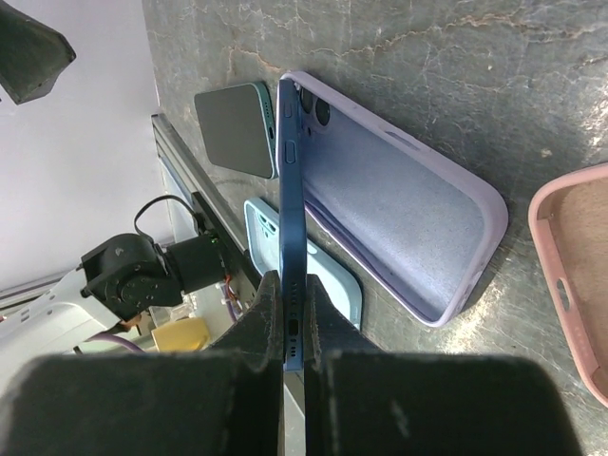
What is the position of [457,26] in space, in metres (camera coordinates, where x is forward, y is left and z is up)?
(0.128, -0.054, 0.071)

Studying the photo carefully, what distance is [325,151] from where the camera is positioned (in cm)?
22.0

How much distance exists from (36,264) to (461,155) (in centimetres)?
78.5

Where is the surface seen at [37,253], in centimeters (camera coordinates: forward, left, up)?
(67.5, 48.6, -4.5)

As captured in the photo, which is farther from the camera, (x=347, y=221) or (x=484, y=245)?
(x=347, y=221)

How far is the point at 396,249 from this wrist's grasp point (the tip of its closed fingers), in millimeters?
68

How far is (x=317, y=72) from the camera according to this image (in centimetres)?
20.4

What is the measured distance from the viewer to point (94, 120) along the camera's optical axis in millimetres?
589

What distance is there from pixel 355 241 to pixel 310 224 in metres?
0.053

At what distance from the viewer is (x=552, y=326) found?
0.434ft

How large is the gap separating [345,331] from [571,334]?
0.264ft

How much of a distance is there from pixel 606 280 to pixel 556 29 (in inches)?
2.96

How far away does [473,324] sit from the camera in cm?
16.4

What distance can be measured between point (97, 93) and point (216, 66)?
348 mm

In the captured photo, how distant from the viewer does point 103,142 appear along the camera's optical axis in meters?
0.618

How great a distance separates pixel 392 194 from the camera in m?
0.182

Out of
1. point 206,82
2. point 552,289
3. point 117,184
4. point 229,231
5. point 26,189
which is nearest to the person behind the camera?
point 552,289

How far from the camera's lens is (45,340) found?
0.363 m

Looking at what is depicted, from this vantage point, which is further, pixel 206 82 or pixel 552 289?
pixel 206 82

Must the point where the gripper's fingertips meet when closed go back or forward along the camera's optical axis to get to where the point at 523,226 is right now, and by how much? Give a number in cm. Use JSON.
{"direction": "back", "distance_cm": 1.9}

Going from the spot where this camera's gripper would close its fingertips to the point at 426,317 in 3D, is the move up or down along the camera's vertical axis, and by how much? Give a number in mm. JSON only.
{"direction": "down", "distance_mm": 22}

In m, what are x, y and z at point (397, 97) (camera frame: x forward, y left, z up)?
(0.161, -0.042, 0.057)

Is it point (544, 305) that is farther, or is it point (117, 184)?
point (117, 184)

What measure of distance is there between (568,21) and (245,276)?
349mm

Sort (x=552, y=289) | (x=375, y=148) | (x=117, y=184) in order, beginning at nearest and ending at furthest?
(x=552, y=289) < (x=375, y=148) < (x=117, y=184)

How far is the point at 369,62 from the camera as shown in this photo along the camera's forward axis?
16.9cm

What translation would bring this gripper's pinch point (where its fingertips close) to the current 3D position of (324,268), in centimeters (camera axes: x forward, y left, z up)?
(9.7, -1.7, -0.5)
